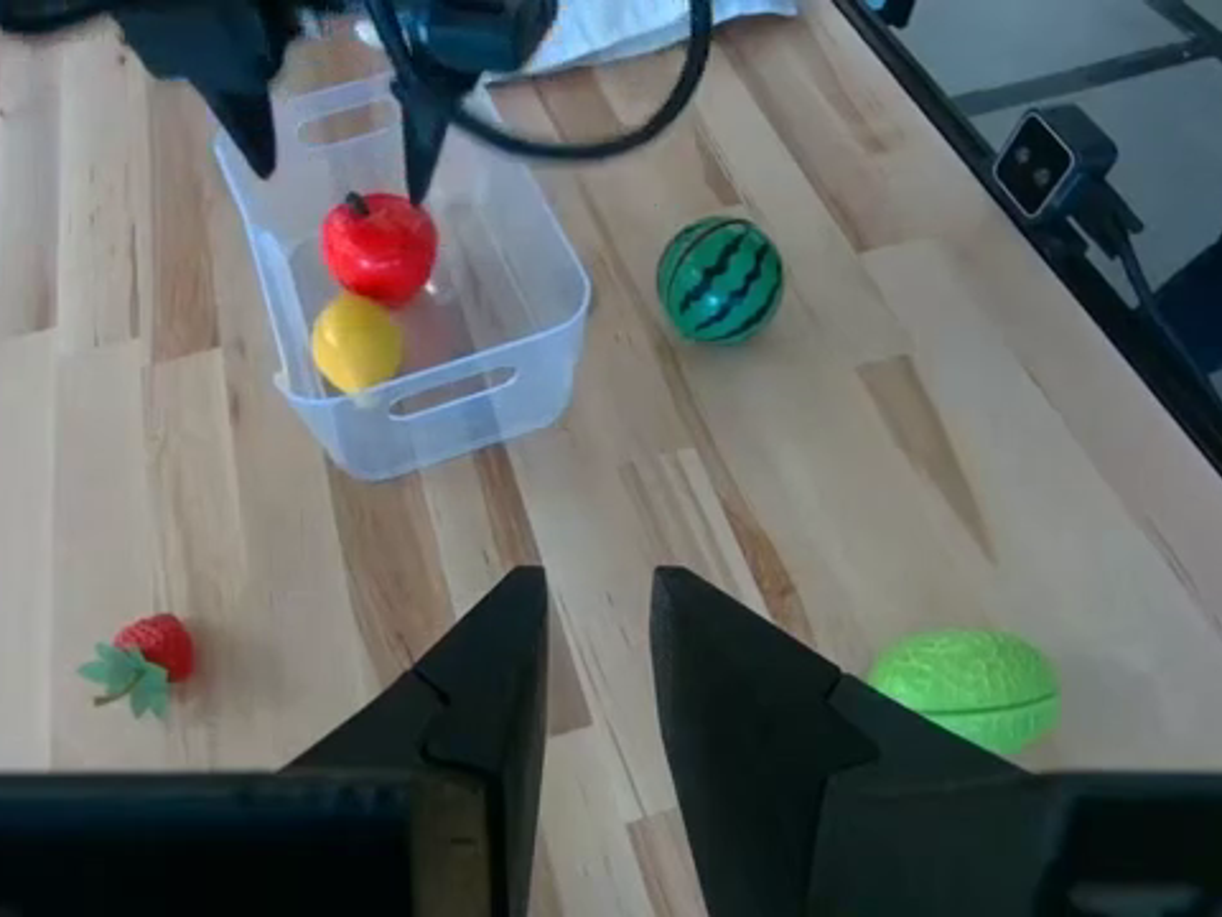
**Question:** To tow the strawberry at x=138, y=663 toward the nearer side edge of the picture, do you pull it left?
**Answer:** yes

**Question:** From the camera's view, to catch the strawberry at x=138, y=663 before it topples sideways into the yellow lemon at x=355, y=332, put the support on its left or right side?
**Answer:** right

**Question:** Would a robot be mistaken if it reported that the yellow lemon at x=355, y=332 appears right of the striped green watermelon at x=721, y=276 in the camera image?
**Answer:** yes

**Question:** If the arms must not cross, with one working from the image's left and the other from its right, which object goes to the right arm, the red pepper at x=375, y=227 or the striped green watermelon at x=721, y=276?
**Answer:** the striped green watermelon

